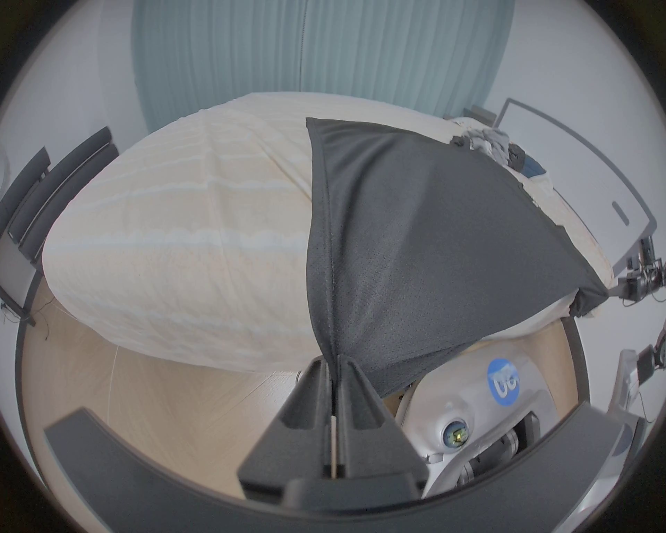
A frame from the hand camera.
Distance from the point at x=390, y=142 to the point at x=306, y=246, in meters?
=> 0.233 meters
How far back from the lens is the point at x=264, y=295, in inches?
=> 4.6 inches
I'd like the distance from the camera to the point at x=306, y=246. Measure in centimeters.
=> 13.1 centimeters
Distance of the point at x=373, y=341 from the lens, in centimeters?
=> 11.0 centimeters
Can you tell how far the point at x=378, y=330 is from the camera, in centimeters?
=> 11.3 centimeters
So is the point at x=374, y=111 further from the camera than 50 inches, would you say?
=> no
